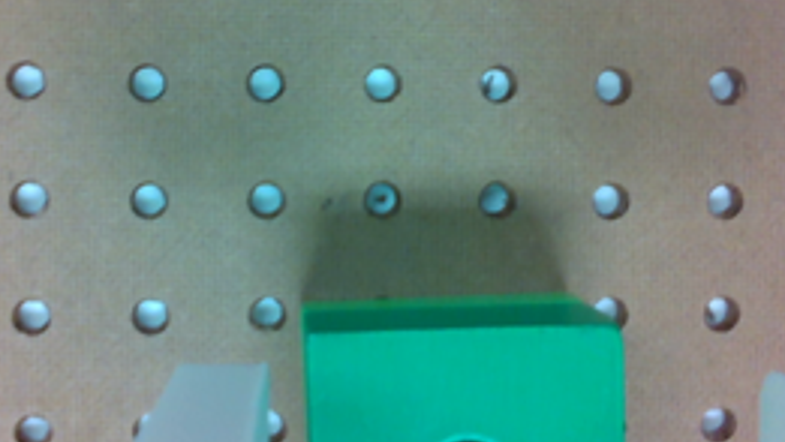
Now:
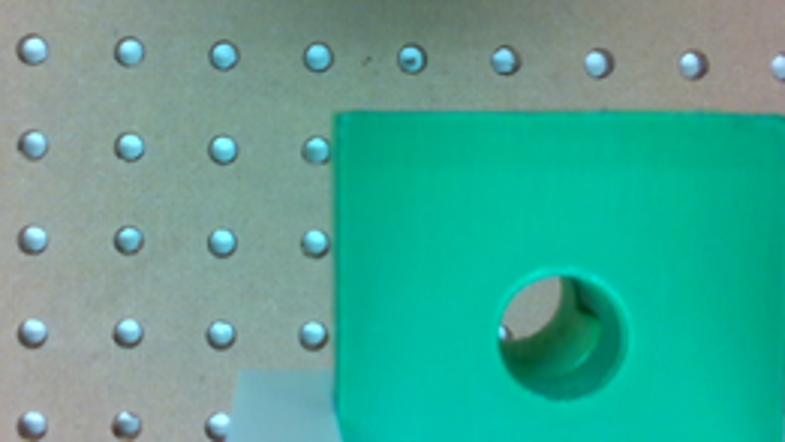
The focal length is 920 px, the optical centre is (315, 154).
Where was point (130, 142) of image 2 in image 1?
[33, 309]
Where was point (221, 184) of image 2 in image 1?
[148, 359]
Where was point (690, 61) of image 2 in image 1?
[720, 196]
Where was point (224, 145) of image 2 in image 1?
[151, 308]
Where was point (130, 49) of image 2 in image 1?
[30, 196]
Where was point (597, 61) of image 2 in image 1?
[607, 199]
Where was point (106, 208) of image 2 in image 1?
[4, 394]
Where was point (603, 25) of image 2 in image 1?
[613, 155]
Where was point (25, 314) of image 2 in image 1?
out of view
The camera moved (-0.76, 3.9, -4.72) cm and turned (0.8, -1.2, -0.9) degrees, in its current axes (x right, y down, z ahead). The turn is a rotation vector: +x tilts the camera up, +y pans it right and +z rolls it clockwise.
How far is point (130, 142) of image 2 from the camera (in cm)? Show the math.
In image 1: (33, 309)
Lens distortion: small
With the camera's turn undone = (33, 309) rotated by (-0.8, 1.2, 0.9) degrees = (51, 317)
Shift in y = 317 - 142 = 175 px
Pixels from centre = 317 - 154 = 163 px
Depth = (focal length * move down - pixels from centre * move ahead) / shift = (920 * 3.9 - 163 * (-4.72)) / 175 = (3588 - (-769.36)) / 175 = 4357.36 / 175 = 24.9 cm
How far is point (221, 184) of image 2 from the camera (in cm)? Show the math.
In image 1: (148, 359)
Lens distortion: small
With the camera's turn undone = (148, 359) rotated by (-0.8, 1.2, 0.9) degrees = (164, 369)
Shift in y = 369 - 184 = 185 px
Pixels from centre = 369 - 154 = 215 px
Depth = (focal length * move down - pixels from centre * move ahead) / shift = (920 * 3.9 - 215 * (-4.72)) / 185 = (3588 - (-1014.8)) / 185 = 4602.8 / 185 = 24.9 cm
